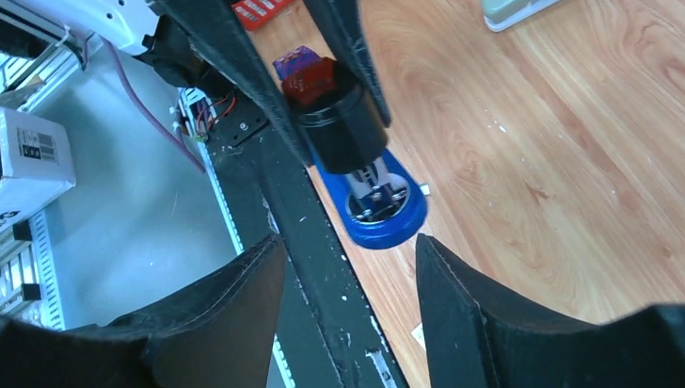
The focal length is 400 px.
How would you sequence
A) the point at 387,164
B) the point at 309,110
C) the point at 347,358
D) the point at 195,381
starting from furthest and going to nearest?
the point at 347,358, the point at 387,164, the point at 309,110, the point at 195,381

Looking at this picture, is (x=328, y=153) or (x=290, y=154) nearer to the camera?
(x=328, y=153)

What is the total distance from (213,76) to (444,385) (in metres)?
0.498

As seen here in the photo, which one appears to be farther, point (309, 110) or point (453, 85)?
point (453, 85)

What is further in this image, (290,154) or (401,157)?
(290,154)

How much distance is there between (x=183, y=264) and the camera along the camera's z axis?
55.0cm

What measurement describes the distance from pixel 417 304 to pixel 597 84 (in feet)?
0.912

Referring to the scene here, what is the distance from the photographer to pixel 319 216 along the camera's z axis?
0.477 metres

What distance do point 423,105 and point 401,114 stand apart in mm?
27

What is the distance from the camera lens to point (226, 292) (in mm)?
89

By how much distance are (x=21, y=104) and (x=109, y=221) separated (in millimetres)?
317

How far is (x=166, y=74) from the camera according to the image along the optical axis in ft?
1.548

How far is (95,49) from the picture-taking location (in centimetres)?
73.2

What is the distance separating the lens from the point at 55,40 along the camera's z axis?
730 millimetres

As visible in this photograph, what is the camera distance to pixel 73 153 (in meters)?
0.701

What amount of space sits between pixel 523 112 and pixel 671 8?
6.13 inches

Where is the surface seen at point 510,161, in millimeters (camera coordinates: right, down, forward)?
(169, -32, 401)

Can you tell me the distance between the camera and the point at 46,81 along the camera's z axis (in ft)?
2.507

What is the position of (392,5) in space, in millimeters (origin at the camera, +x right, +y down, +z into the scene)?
(62, -231, 491)

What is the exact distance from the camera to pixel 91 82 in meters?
0.718

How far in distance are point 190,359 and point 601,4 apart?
18.92 inches

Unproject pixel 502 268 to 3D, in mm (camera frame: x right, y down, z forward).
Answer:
(155, 72, 386)

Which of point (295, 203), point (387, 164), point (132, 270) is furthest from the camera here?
point (132, 270)
